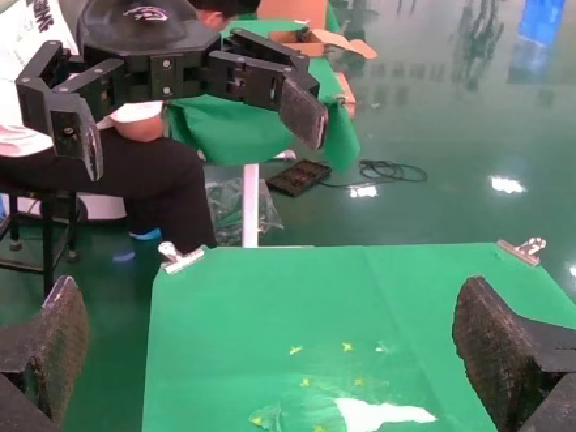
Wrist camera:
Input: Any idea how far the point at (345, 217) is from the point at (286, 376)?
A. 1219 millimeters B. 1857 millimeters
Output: B
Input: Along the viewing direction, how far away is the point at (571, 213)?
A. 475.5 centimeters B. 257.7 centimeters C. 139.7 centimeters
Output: B
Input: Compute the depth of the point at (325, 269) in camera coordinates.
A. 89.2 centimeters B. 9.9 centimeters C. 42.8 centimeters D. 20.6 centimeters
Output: A
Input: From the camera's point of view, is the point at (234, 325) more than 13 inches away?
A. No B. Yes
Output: B
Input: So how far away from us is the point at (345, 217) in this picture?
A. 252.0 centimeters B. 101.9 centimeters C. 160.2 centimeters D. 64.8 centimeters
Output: A
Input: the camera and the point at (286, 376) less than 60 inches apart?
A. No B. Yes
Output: B
